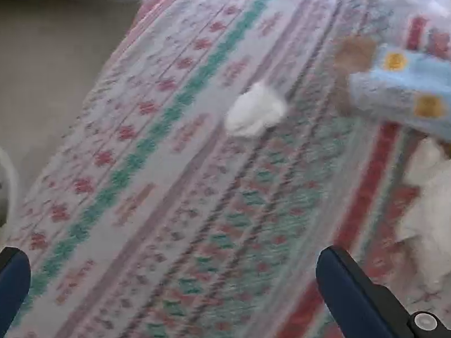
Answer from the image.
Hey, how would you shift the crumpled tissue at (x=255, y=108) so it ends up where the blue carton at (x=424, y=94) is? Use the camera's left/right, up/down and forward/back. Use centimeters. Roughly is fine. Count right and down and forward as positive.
(10, 0, -7)

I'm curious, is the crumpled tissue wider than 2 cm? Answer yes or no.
Yes.

